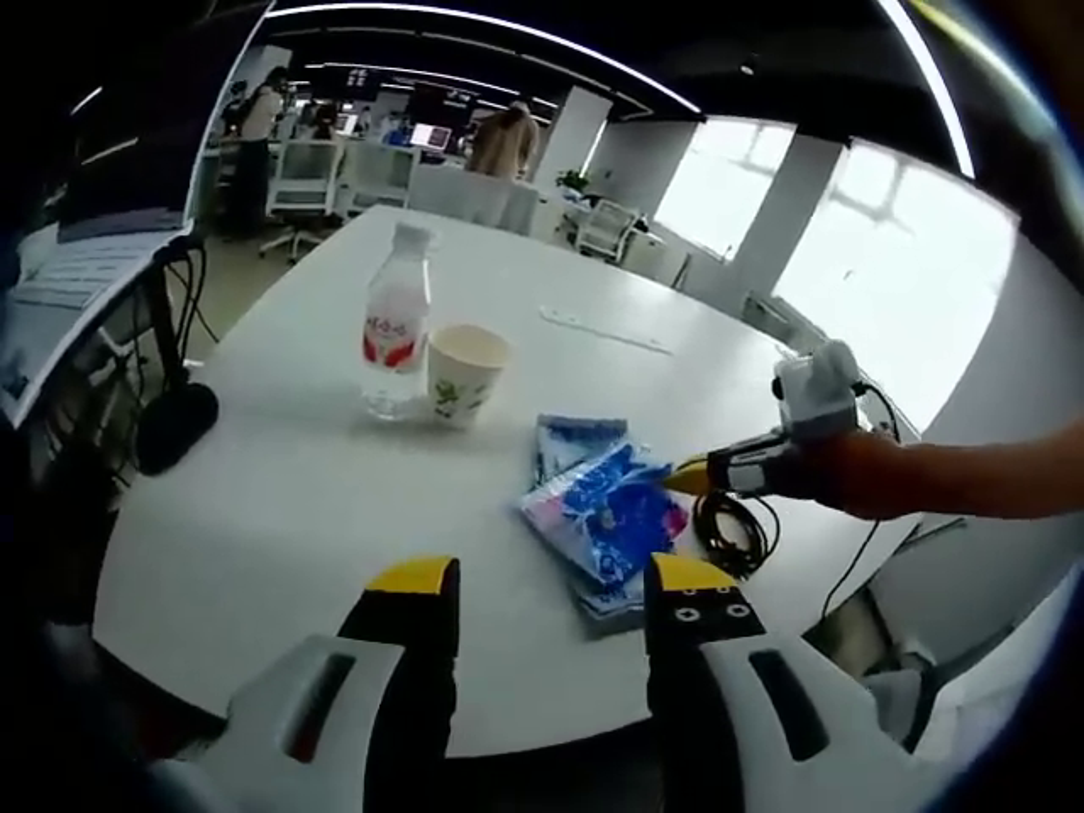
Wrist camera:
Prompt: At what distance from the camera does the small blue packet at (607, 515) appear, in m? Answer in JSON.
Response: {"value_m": 0.280}

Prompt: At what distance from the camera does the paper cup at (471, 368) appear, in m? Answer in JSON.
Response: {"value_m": 0.282}

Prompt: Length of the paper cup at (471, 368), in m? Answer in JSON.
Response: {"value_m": 0.091}

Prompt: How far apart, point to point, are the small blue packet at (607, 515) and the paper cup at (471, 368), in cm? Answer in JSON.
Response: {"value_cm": 16.2}

